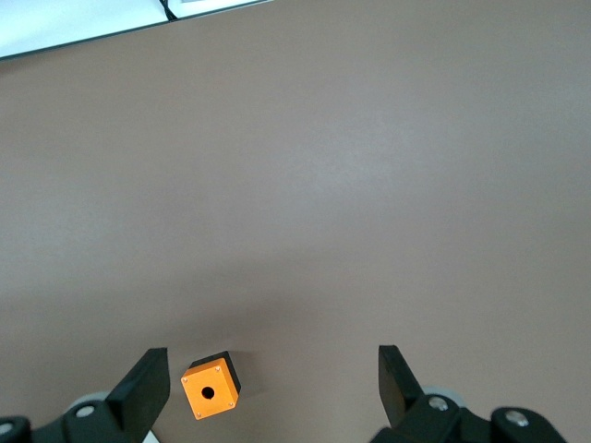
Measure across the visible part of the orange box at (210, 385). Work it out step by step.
Physical size ≈ 8.7 cm
Opposite edges: (186, 394), (236, 377)
Size in the image = sqrt((236 - 186)^2 + (394 - 377)^2) = 53 px
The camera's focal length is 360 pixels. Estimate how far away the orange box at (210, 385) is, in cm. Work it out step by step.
Distance = focal length * physical size / size in the image = 360 * 8.7 / 53 = 59.1 cm
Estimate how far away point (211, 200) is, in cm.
64.5
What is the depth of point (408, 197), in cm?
63.7
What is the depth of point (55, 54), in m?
0.639
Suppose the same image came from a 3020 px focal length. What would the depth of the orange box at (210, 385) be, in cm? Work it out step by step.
Distance = focal length * physical size / size in the image = 3020 * 8.7 / 53 = 495.7 cm
